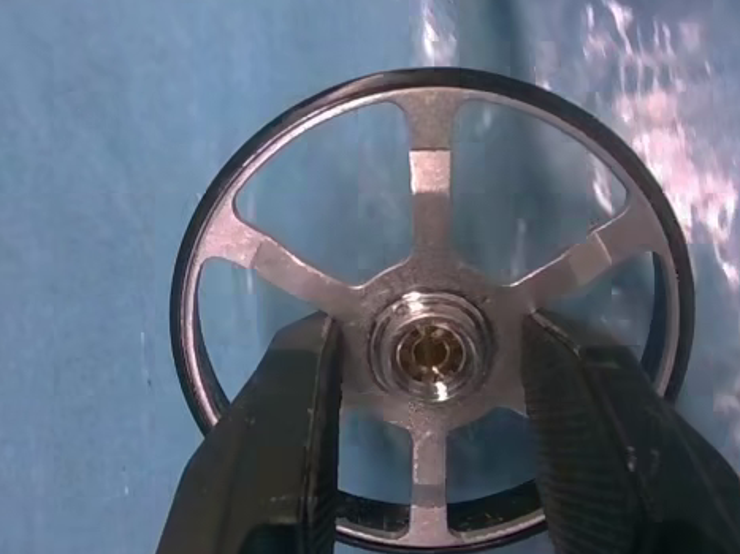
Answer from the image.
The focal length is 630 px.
sensor-to-point at (51, 505) distance	17.3 centimetres
straight-line distance the point at (365, 531) to the point at (571, 228)	7.0 centimetres
which farther the point at (333, 426) vs the point at (99, 402)	the point at (99, 402)
more distant: the point at (21, 250) or the point at (568, 67)	the point at (21, 250)
depth reading for the point at (365, 531)	11.1 centimetres
